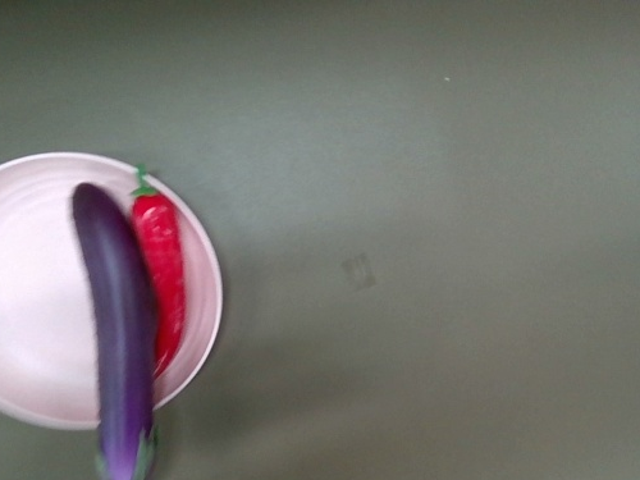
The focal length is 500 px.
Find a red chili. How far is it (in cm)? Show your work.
Location: (152, 210)
Opposite edges: (149, 184), (174, 355)
Apparent span = √((174 − 149)² + (355 − 184)²) = 173 px
Real span ≈ 12.8 cm
Distance = focal length × real span / apparent span = 500 × 12.8 / 173 = 37.0 cm
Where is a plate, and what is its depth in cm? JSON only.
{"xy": [8, 304], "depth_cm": 36.6}
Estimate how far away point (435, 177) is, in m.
0.412
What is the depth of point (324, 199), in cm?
39.8
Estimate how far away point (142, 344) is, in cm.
34.7
